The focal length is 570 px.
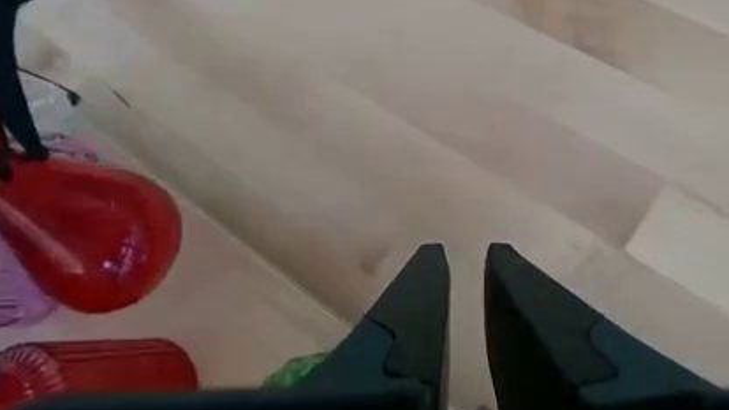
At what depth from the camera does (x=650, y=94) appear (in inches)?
12.41

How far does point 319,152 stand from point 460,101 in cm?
10.0

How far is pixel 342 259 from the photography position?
366 millimetres

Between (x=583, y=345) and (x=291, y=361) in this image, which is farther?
(x=291, y=361)

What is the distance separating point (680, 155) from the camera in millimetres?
304

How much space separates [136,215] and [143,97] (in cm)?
21.7

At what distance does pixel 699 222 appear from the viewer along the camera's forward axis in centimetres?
29.5

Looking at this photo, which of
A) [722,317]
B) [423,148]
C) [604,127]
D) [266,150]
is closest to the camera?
[722,317]

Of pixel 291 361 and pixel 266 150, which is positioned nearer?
pixel 291 361

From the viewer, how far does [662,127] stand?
1.016ft

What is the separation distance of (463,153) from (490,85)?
0.155 feet

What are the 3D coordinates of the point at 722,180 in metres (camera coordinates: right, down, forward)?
(0.196, -0.013, 0.294)

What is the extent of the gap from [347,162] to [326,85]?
2.34 inches

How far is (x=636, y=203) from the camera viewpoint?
0.308 metres

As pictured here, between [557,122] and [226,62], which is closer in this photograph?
[557,122]

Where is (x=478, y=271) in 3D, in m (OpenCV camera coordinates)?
(0.067, 0.039, 0.334)

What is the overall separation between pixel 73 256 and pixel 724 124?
0.334 m

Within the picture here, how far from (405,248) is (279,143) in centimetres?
11.9

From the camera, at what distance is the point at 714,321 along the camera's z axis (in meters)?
0.284

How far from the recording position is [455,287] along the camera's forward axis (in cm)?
33.7

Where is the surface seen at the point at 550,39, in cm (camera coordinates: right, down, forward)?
(11.7, -10.4, 34.3)

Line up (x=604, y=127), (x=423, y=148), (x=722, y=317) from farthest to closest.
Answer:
1. (x=423, y=148)
2. (x=604, y=127)
3. (x=722, y=317)

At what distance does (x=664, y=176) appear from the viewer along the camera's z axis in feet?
1.000
